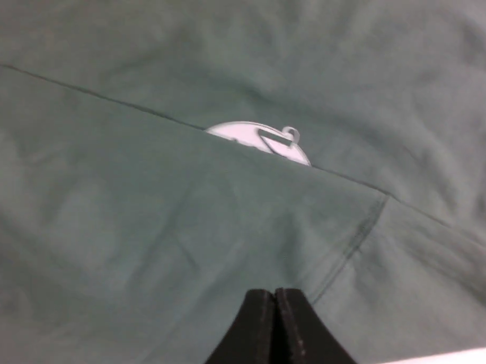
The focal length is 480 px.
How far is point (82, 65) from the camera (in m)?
0.261
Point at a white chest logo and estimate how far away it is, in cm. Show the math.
Pixel: (259, 139)
Endpoints: (258, 149), (265, 125)
Apparent span = sqrt((265 - 258)**2 + (149 - 125)**2) = 25 px
Actual span ~ 1.4 cm
Depth = focal length * actual span / apparent span = 480 * 1.4 / 25 = 26.9 cm
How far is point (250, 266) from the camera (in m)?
0.255
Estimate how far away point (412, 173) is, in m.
0.261
